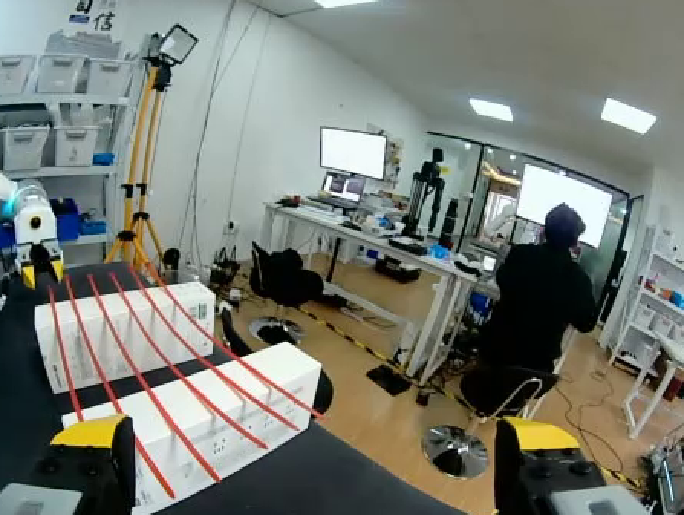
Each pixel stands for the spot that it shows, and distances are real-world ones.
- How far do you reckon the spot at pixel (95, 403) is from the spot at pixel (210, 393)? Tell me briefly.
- Somewhere around 0.21 meters.
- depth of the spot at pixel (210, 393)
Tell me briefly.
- Looks like 0.26 meters.
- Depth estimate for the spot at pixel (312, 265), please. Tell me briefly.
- The camera is 3.83 meters from the spot at pixel (312, 265).
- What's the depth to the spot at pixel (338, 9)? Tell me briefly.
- Approximately 2.32 meters.
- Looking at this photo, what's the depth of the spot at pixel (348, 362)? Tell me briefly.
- The depth is 1.96 meters.
